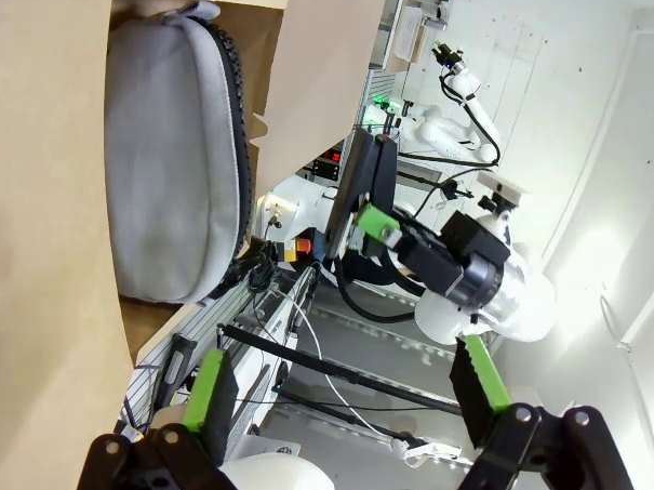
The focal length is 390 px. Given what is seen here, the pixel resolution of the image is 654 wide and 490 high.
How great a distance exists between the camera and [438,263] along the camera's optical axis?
13.60 inches

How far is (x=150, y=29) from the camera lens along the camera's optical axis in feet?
0.604

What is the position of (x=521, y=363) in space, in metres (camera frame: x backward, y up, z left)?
(-3.435, -1.169, -1.930)

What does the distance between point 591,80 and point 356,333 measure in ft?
11.242

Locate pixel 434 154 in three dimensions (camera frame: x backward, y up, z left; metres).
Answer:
(-2.059, 0.499, -0.586)

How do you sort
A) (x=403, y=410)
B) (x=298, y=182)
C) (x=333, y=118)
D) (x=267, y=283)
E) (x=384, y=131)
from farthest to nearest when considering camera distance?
(x=403, y=410) > (x=384, y=131) > (x=267, y=283) > (x=298, y=182) > (x=333, y=118)

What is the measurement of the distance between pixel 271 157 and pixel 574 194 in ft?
11.974

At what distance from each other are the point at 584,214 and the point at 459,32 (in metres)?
1.961

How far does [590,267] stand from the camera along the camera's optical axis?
263.9cm

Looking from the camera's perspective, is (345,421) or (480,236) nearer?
(480,236)

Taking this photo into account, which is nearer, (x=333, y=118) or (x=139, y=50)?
(x=139, y=50)

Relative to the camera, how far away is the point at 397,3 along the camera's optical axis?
5.024 feet

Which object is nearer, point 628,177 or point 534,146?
point 628,177

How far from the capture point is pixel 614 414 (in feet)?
5.608

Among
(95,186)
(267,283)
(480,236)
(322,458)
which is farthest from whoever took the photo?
(322,458)

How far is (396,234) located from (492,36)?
3.400m

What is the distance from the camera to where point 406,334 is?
413.7cm

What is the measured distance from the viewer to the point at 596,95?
9.095 ft

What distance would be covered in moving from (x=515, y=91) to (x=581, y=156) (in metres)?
0.880

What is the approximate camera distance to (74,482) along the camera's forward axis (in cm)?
15.2

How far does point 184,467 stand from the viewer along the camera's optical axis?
0.080 m

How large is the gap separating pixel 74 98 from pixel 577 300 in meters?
3.389

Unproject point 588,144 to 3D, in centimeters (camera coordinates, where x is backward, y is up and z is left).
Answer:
(-299.3, 94.4, -242.5)
